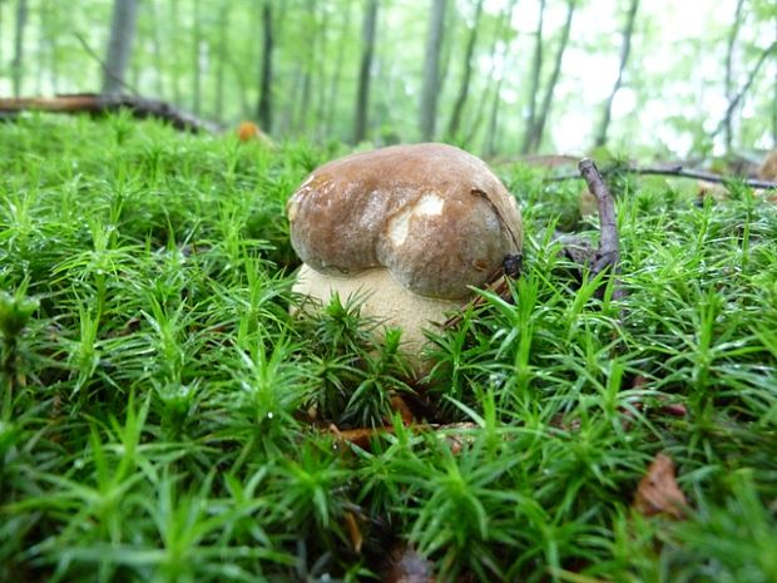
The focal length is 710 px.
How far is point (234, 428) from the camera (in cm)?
17.0
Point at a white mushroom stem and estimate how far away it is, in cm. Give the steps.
Position in the image: (380, 302)
Opposite edges: (298, 273), (443, 322)
Apparent size = sqrt((443 - 298)^2 + (322 - 273)^2) = 153 px
True size: about 4.8 cm
Depth = focal length * true size / apparent size = 710 * 4.8 / 153 = 22.3 cm
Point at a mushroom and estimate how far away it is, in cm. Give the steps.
Position in the image: (402, 232)
Opposite edges: (292, 242), (520, 222)
Apparent size = sqrt((520 - 292)^2 + (242 - 222)^2) = 229 px
True size: about 7.2 cm
Depth = focal length * true size / apparent size = 710 * 7.2 / 229 = 22.3 cm
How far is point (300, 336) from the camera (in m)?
0.21
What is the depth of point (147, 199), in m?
0.28
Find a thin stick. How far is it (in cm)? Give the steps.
Position in the image: (604, 223)
Opposite edges: (592, 161), (617, 299)
Apparent size = sqrt((617 - 592)^2 + (299 - 161)^2) = 140 px
True size: about 4.7 cm
Depth = focal length * true size / apparent size = 710 * 4.7 / 140 = 23.8 cm
